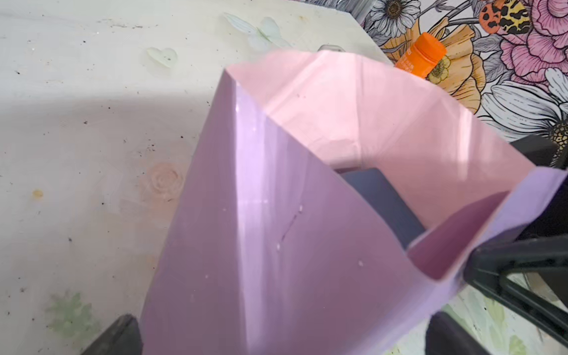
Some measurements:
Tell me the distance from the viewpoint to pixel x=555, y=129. 59.1cm.
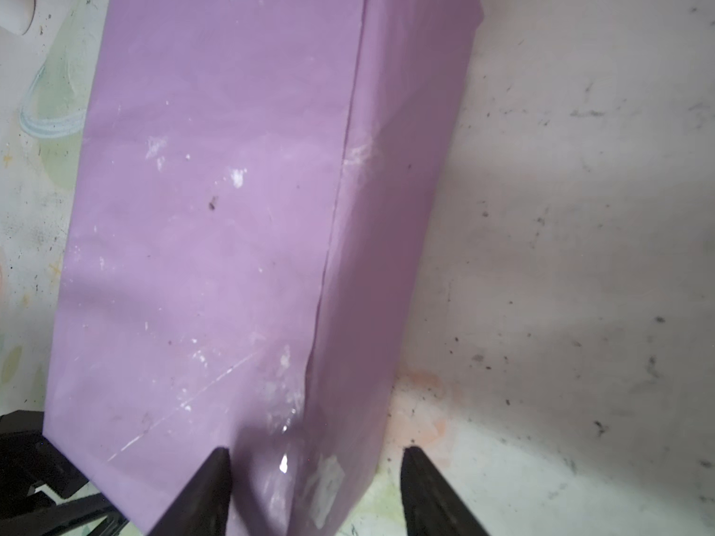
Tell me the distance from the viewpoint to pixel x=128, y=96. 11.7cm.
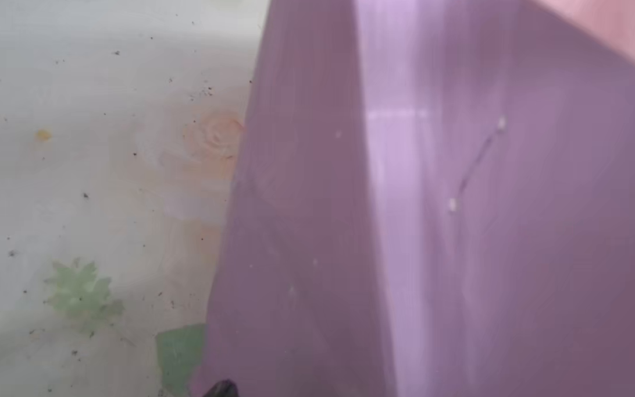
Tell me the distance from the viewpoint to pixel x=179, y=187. 23.5cm.
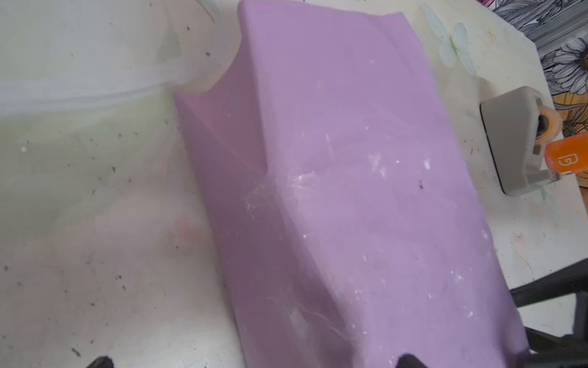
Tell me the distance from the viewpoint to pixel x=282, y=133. 12.1cm.
